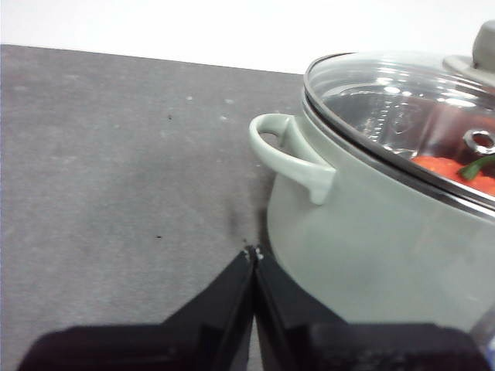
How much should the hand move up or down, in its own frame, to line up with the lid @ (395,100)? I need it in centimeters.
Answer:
Up 3.2 centimeters
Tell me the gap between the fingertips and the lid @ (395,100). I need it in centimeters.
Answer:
25.5 centimeters
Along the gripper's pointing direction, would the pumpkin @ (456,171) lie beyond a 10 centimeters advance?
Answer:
Yes
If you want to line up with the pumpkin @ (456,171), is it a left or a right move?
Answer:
Right
